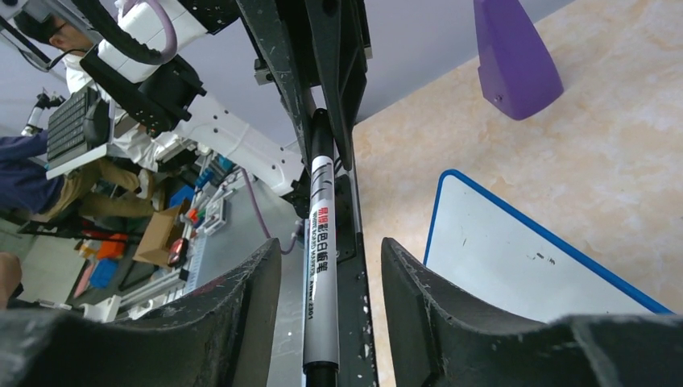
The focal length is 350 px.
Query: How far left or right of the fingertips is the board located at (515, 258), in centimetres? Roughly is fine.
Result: right 16 centimetres
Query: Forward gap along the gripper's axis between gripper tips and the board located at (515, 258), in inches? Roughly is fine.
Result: approximately 3 inches
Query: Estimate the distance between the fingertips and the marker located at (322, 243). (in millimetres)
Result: approximately 23 millimetres
